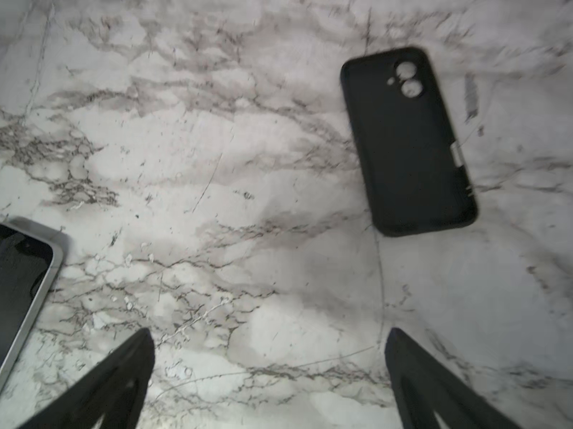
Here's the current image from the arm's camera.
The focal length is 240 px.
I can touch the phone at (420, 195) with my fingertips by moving 11.8 cm to the right, 1.1 cm up and 10.7 cm forward.
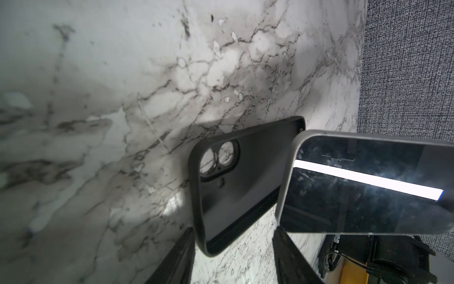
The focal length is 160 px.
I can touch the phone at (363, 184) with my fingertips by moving 8.4 cm to the right, 2.2 cm up and 1.8 cm forward.
